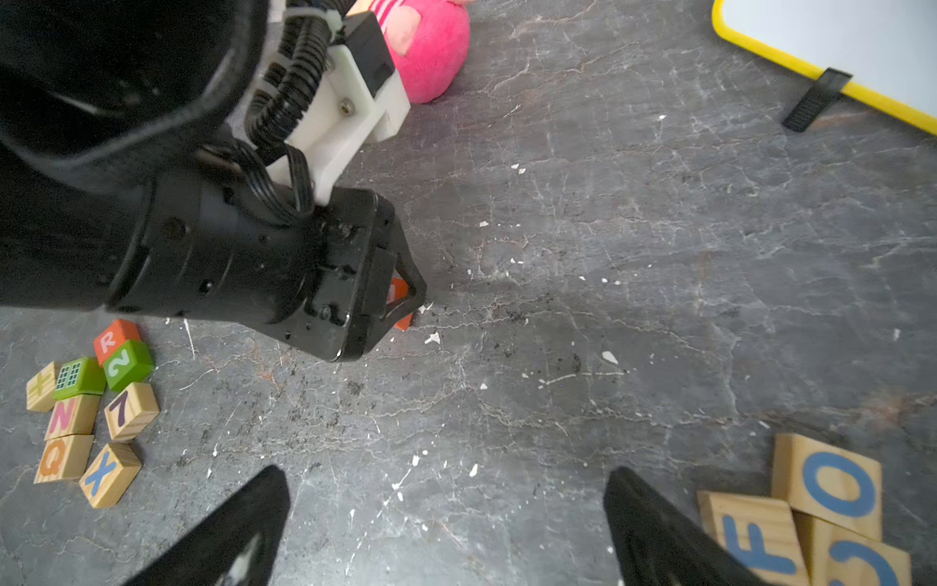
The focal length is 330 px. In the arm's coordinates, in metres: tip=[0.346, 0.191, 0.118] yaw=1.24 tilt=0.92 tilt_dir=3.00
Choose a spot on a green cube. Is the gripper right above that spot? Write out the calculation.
Green cube: pixel (126, 362)
Spot straight below the gripper: (497, 469)
Gap right in the image ≈ -0.303 m
Gap up in the image ≈ 0.069 m
Image right, in the arm's axes = (cos(yaw), sin(yaw)) = (cos(1.24), sin(1.24)) = (0.325, 0.946)
Image up, in the arm's axes = (-sin(yaw), cos(yaw)) = (-0.946, 0.325)
Move = gap right · image right + gap up · image up = -0.303 · (0.325, 0.946) + 0.069 · (-0.946, 0.325) = (-0.164, -0.264) m
New position = tip + move = (0.346, 0.191) + (-0.164, -0.264) = (0.182, -0.073) m
Length of the move = √((-0.164)² + (-0.264)²) = 0.311 m
Lined up (within 0.02 m)? 0.311 ≥ 0.02, so no
